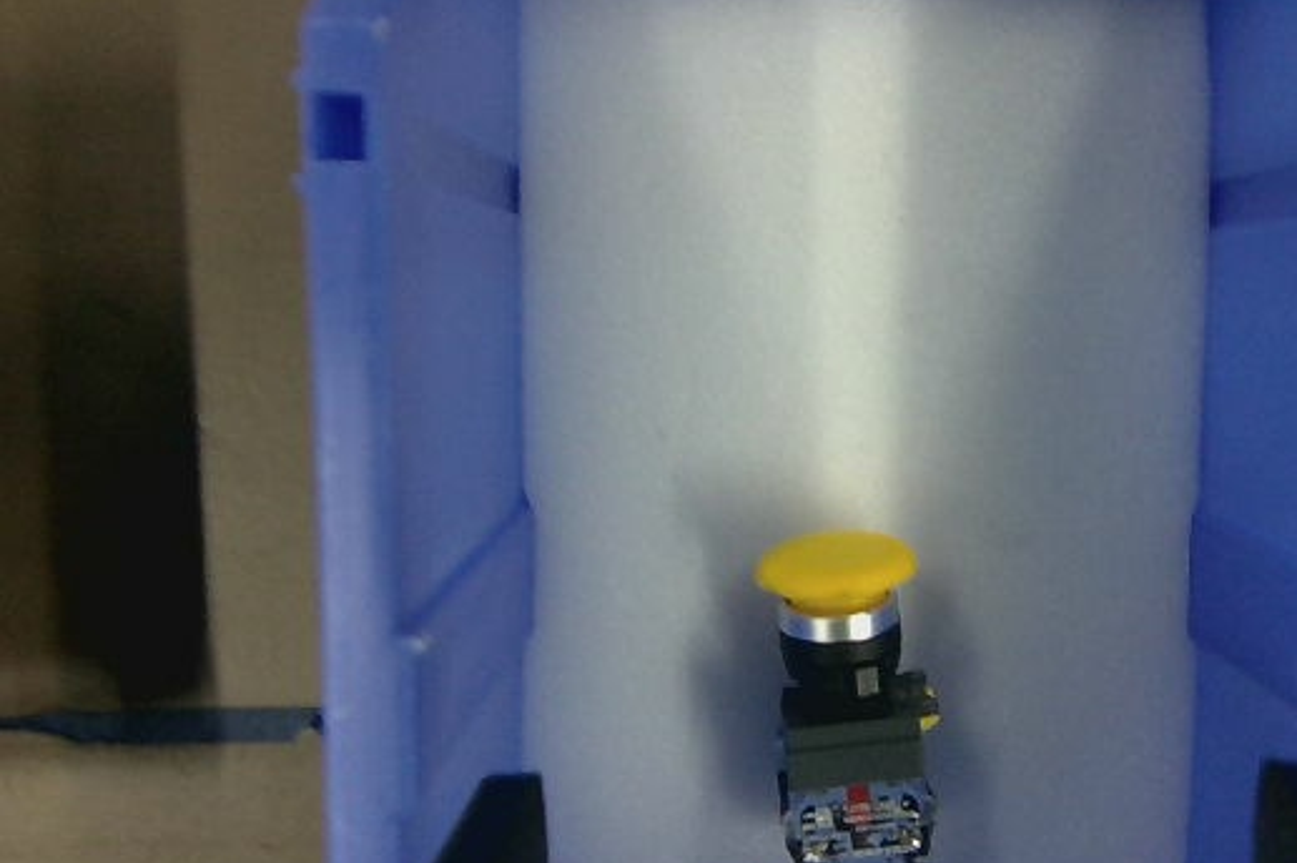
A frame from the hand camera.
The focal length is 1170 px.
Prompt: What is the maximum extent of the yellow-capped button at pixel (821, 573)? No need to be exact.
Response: 4 cm

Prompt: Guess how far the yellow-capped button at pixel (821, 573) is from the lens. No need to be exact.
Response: 28 cm

